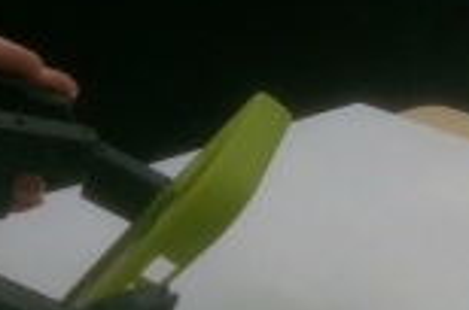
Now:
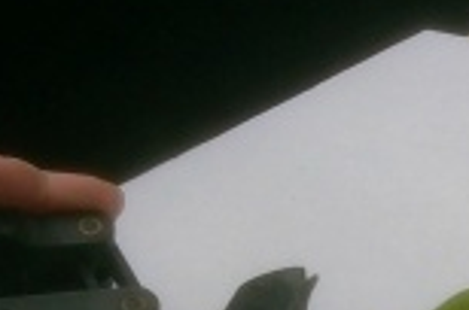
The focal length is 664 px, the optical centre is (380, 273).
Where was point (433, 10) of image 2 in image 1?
[369, 92]
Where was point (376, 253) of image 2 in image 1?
[295, 265]
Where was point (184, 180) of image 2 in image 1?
hidden
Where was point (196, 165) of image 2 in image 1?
hidden
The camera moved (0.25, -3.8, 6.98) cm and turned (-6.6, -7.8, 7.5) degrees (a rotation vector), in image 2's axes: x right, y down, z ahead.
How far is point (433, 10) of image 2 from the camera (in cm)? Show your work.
Same point in image 1: (369, 92)
Lens distortion: small
Corrected for the turn = (369, 92) rotated by (6.6, 7.8, -7.5) degrees = (431, 3)
Parallax in y = 3 - 10 = -7 px, too small to triangulate
Depth by eye ≈ 115.4 cm
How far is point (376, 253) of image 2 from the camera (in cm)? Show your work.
Same point in image 1: (295, 265)
Lens distortion: small
Corrected for the turn = (295, 265) rotated by (6.6, 7.8, -7.5) degrees = (380, 194)
Parallax in y = 194 - 253 = -59 px
Pixels from centre = 194 - 273 = -79 px
Depth = (focal length · move down - pixels from centre · move ahead) / parallax = (664 · (-3.8) - (-79) · 6.98) / (-59) = (-2523.2 - (-551.42)) / (-59) = -1971.78 / (-59) = 33.4 cm
